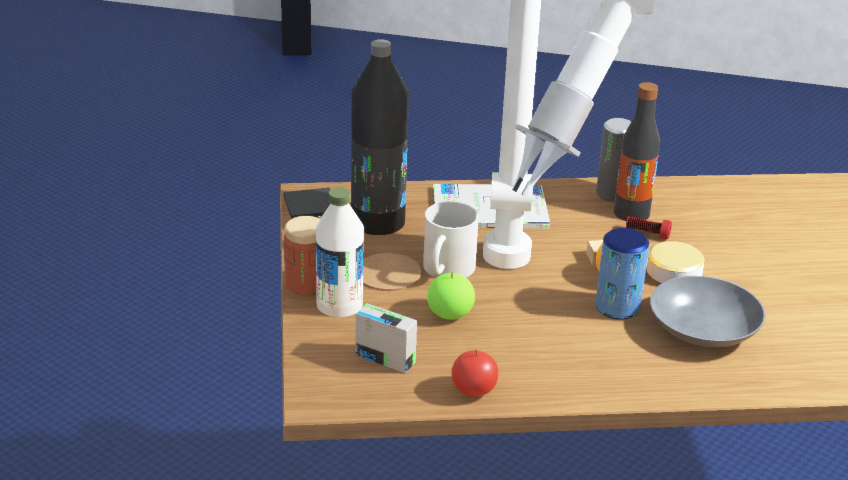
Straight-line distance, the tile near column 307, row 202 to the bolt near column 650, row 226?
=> 0.56m
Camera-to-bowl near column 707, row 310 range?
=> 2.00m
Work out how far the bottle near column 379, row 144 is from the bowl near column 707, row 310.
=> 0.55m
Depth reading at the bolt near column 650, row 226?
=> 2.17m
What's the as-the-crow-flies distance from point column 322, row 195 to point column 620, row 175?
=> 0.49m
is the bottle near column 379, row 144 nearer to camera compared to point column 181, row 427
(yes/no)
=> yes
